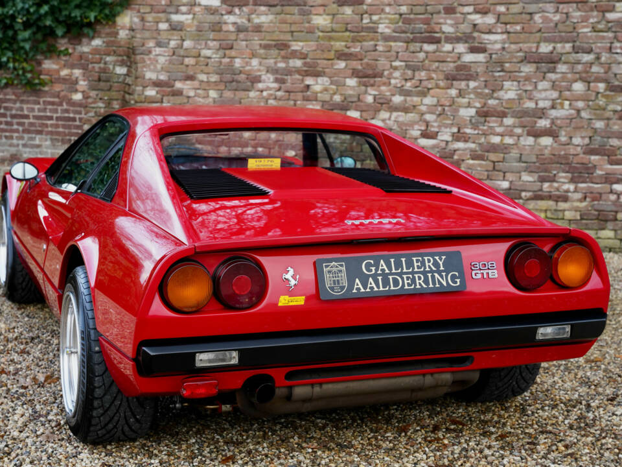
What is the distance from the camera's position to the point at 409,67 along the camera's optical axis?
738 cm

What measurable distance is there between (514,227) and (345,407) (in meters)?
0.89

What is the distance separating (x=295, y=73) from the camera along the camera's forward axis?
7.60m

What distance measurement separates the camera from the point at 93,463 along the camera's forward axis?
2312 mm

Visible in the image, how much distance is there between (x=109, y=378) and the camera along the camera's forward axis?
224 centimetres

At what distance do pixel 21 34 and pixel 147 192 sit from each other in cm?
652

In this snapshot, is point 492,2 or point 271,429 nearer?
point 271,429

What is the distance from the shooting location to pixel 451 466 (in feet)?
7.80

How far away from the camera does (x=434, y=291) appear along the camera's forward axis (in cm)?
210

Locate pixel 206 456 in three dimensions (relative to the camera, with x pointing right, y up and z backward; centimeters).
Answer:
(-40, -85, -240)

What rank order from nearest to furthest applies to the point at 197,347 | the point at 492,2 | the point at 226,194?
1. the point at 197,347
2. the point at 226,194
3. the point at 492,2

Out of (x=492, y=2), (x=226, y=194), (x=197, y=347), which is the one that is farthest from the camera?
(x=492, y=2)

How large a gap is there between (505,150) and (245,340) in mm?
6049

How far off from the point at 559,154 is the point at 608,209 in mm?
846

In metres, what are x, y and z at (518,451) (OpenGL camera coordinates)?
(0.82, -0.87, -2.51)

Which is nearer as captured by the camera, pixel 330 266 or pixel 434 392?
pixel 330 266

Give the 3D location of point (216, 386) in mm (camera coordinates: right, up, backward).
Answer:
(-298, -484, -1998)

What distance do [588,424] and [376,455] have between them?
104 centimetres

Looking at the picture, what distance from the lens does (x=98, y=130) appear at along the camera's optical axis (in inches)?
131

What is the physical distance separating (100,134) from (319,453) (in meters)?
1.95

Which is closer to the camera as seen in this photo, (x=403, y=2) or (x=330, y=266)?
(x=330, y=266)

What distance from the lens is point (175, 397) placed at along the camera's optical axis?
2.29 metres

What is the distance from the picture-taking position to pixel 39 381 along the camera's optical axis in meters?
3.15
